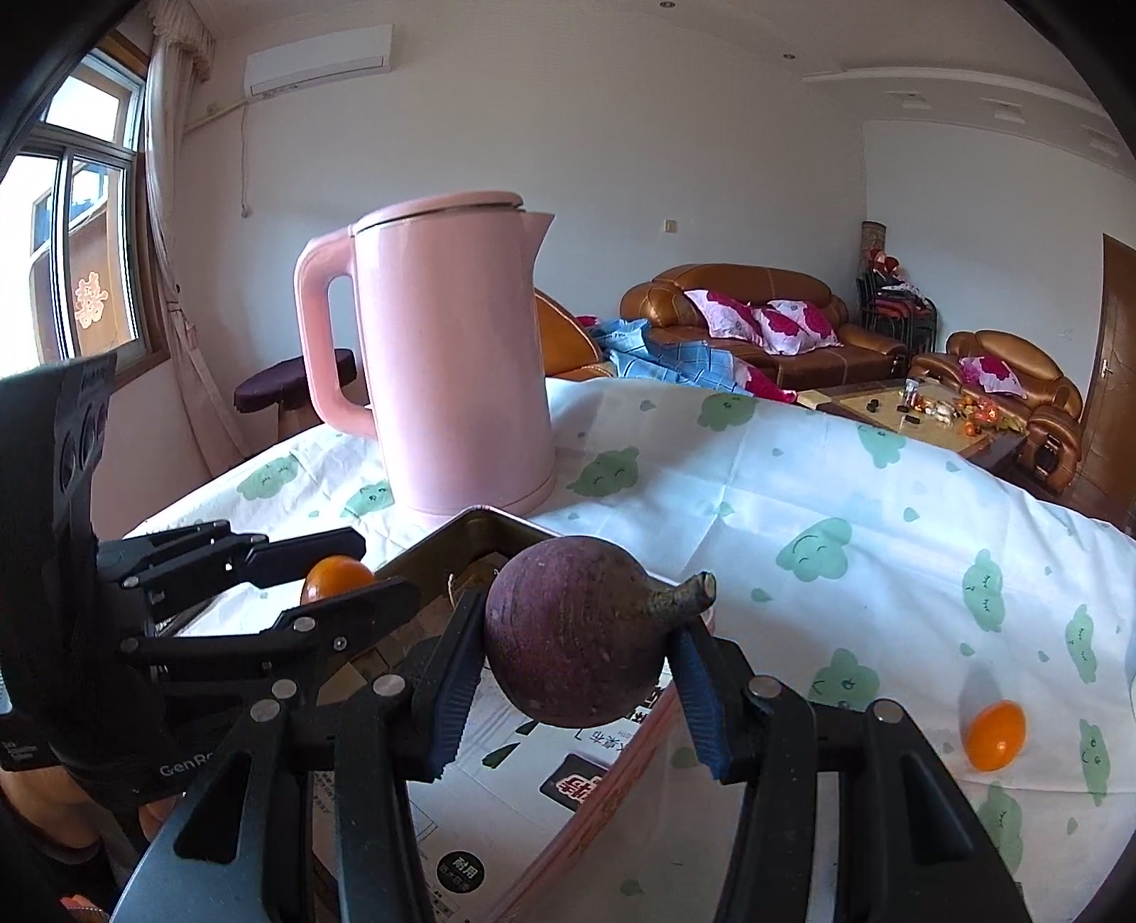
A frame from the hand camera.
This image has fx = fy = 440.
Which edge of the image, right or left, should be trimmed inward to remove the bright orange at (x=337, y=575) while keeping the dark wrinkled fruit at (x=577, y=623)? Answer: left
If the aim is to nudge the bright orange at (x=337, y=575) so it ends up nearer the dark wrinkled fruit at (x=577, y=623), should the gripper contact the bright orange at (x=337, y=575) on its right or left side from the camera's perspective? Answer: left
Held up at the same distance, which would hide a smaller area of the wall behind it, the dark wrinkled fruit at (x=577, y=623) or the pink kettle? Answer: the dark wrinkled fruit
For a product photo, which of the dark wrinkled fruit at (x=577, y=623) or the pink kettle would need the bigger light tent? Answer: the pink kettle
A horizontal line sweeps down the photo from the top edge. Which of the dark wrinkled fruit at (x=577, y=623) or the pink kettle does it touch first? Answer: the pink kettle
